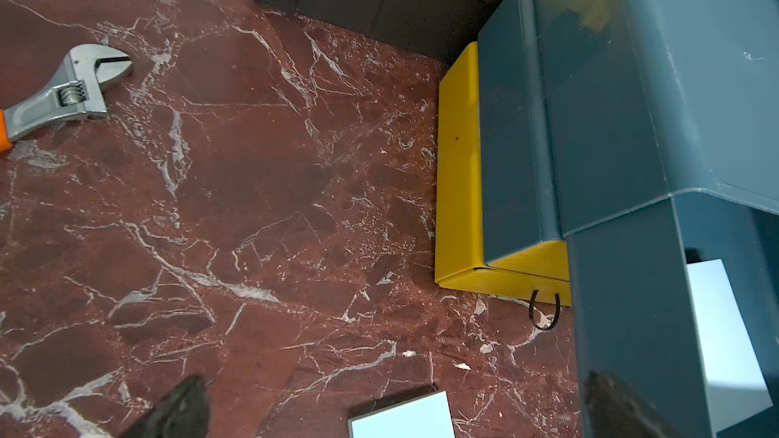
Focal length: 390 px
How far off is the yellow toolbox @ column 527, row 278 from the hand's fingertips?

22 centimetres.

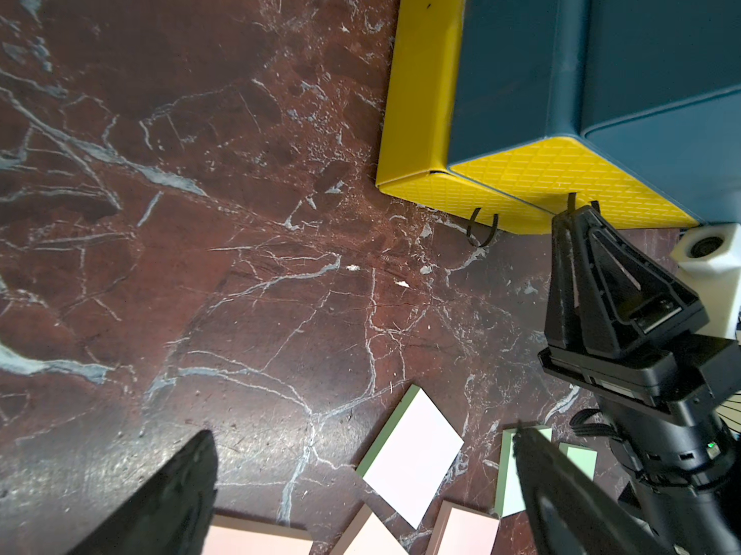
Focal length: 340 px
How far off is the green sticky note @ column 510, row 503 from the hand's fingertips?

35 centimetres.

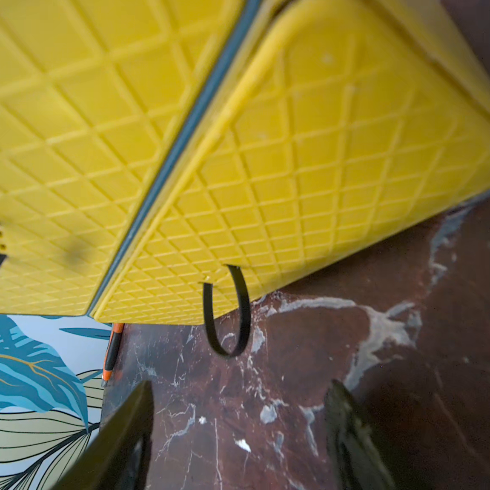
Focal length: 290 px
How far off is the yellow drawer @ column 350, row 139 from the hand's fingertips?

8 centimetres.

